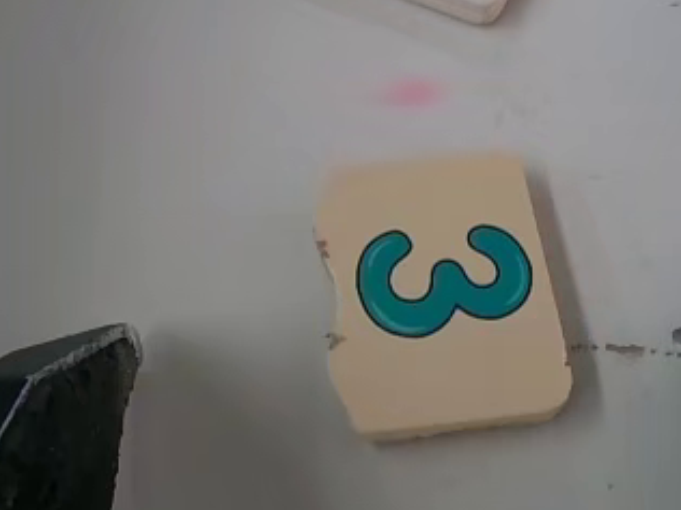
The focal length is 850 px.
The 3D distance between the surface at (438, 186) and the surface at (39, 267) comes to five centimetres.
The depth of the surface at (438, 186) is eleven centimetres.
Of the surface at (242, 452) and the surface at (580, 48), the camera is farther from the surface at (580, 48).
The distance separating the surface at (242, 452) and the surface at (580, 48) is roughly seven centimetres.
